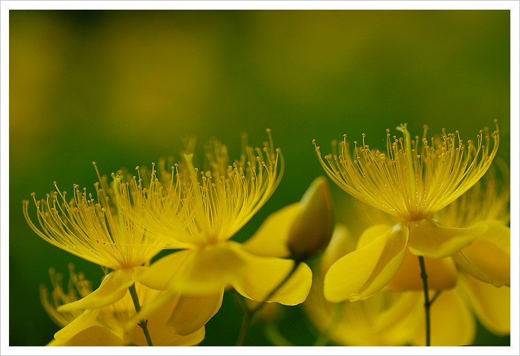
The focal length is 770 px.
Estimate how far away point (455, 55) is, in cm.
25.4
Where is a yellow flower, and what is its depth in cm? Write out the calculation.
Position in the image: (406, 200)
Edges: (331, 301), (486, 128)
Apparent span = √((486 − 331)² + (301 − 128)²) = 232 px
Physical span ≈ 5.1 cm
Depth = focal length × physical span ÷ apparent span = 770 × 5.1 ÷ 232 = 16.9 cm
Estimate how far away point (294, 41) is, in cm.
24.9
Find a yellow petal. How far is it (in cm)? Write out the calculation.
Position in the image: (195, 270)
Edges: (136, 279), (243, 263)
Apparent span = √((243 − 136)² + (279 − 263)²) = 108 px
Physical span ≈ 2.2 cm
Depth = focal length × physical span ÷ apparent span = 770 × 2.2 ÷ 108 = 15.7 cm
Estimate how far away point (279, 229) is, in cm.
19.6
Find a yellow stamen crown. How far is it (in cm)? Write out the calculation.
Position in the image: (411, 170)
Edges: (330, 177), (490, 164)
Apparent span = √((490 − 330)² + (177 − 164)²) = 161 px
Physical span ≈ 3.6 cm
Depth = focal length × physical span ÷ apparent span = 770 × 3.6 ÷ 161 = 17.2 cm
